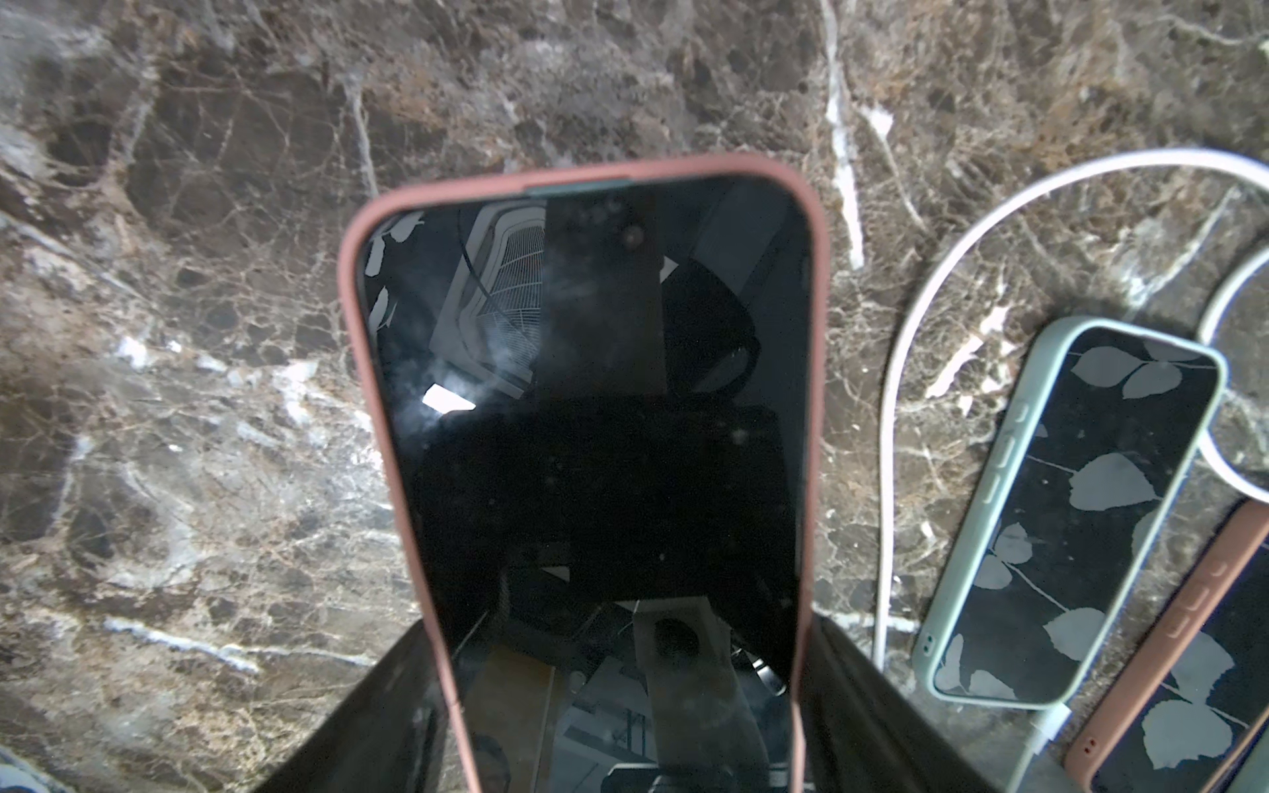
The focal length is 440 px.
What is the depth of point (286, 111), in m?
0.120
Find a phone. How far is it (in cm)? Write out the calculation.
Pixel: (1112, 406)
Edge pixels: (992, 705), (1143, 328)
Apparent span = √((1143 − 992)² + (705 − 328)²) = 406 px
Real span ≈ 15.1 cm
Depth = focal length × real span / apparent span = 440 × 15.1 / 406 = 16.4 cm
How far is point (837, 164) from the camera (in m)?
0.141
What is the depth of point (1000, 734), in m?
0.204
